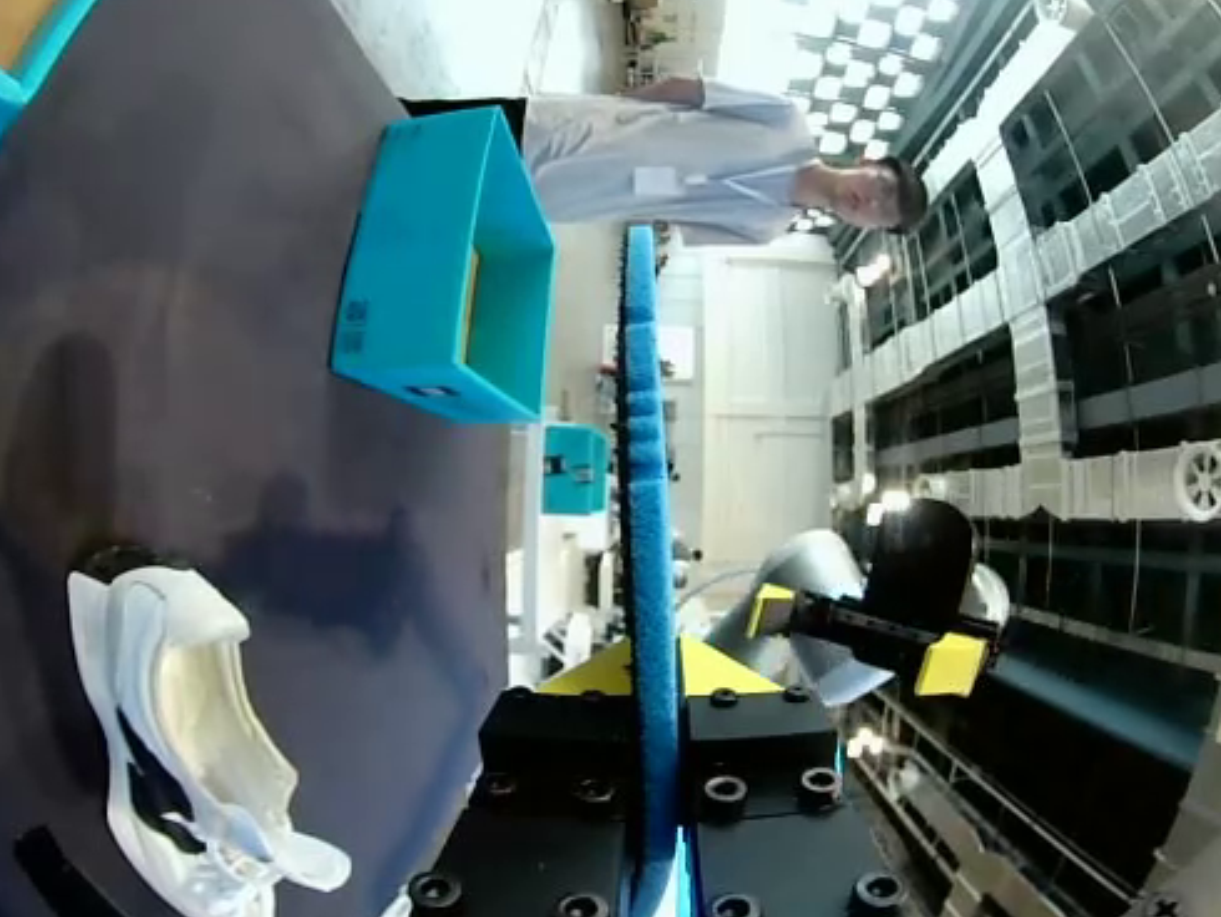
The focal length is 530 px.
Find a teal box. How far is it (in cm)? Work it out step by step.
Pixel: (574, 449)
Edges: (574, 424), (574, 514)
Span in pixels = 514 - 424 = 90 px
True span ≈ 28.9 cm
Distance = focal length * true span / span in pixels = 530 * 28.9 / 90 = 170.2 cm
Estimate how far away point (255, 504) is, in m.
0.325
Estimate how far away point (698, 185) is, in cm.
118.7
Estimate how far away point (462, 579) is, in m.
0.804
